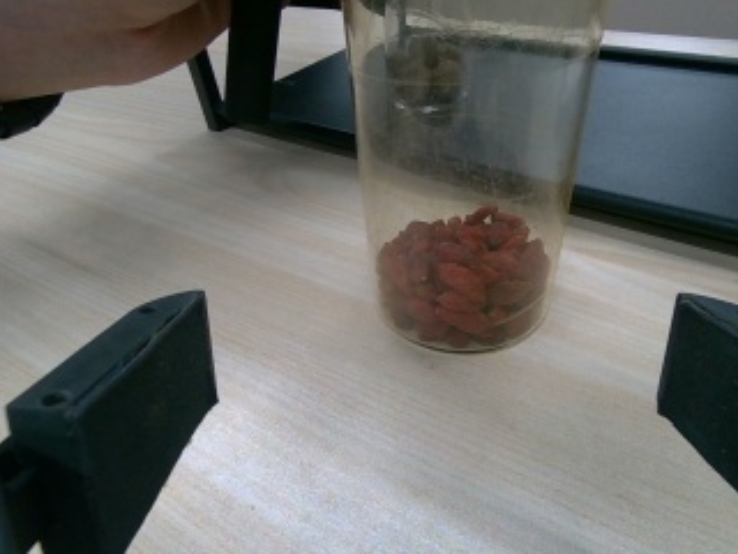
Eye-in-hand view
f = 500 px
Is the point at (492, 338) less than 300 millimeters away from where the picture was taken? Yes
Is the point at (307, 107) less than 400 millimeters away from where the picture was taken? Yes
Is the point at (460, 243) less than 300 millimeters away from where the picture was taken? Yes
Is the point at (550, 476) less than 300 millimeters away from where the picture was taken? Yes
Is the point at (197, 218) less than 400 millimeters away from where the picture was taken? Yes
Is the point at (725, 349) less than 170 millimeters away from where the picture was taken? Yes
